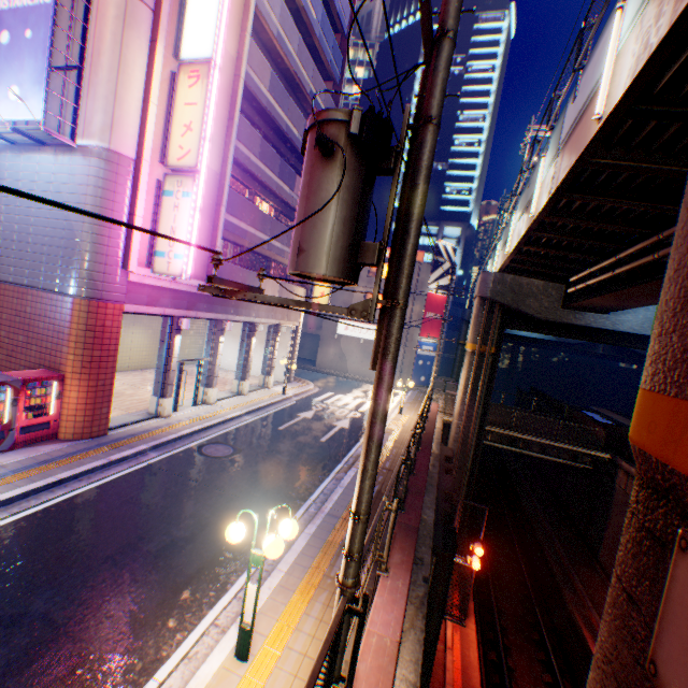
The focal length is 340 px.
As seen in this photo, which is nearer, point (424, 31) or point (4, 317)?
point (424, 31)

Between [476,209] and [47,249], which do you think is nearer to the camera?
[47,249]

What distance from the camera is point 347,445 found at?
1515 cm

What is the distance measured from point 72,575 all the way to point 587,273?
18.7 m

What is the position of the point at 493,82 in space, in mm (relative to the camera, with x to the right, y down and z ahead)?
(24249, -42327, 55625)

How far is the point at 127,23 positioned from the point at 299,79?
10.7 meters

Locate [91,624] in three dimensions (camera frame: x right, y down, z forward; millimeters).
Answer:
(-3993, 4436, 5449)

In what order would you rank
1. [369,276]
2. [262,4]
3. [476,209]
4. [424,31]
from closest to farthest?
[424,31] < [262,4] < [369,276] < [476,209]

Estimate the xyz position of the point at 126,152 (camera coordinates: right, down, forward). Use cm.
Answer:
(-670, -591, 1059)

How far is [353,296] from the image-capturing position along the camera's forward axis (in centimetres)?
3416

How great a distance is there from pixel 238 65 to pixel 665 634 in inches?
746

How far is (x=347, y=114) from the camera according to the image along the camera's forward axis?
3.30 metres

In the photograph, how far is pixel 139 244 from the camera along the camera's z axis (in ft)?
36.7

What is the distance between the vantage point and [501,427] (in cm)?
2186

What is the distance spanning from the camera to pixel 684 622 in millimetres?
1201

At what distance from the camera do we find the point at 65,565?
6.44m

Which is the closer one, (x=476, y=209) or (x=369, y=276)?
(x=369, y=276)

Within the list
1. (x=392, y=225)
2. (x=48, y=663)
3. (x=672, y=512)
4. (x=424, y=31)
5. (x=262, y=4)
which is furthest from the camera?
(x=392, y=225)

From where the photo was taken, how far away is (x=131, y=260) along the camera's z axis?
11047 mm

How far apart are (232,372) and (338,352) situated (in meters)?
12.0

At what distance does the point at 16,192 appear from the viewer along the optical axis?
78.7 inches

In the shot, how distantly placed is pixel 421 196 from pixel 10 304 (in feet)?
46.8

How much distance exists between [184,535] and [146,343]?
17007mm
